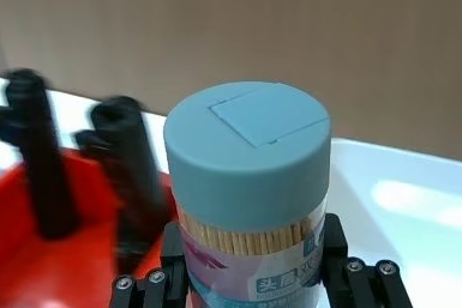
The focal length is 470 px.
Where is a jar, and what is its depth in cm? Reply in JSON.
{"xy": [247, 142], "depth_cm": 11.9}
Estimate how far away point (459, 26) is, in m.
0.43
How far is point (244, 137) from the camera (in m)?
0.12
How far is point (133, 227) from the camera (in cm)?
36.0
